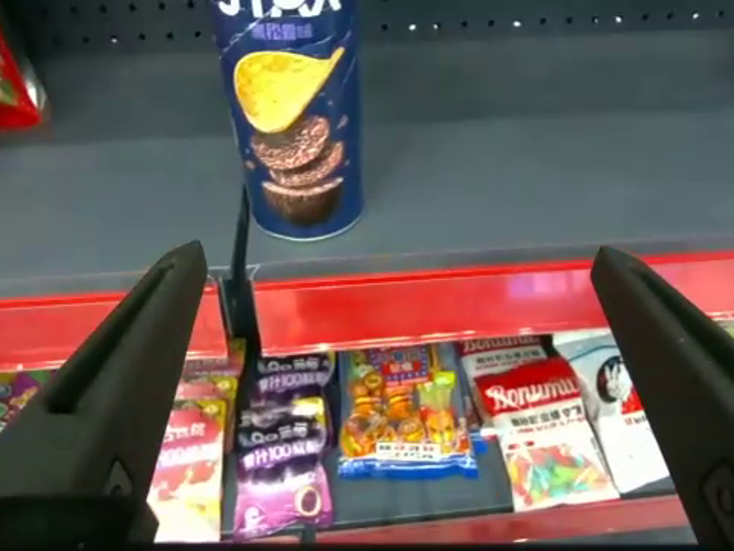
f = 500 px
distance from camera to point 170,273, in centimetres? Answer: 11.2
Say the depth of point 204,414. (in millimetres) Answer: 589
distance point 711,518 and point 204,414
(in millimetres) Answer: 578
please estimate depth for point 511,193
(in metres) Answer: 0.297
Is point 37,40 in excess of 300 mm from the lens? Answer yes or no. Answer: yes
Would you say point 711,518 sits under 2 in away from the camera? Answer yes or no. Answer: no
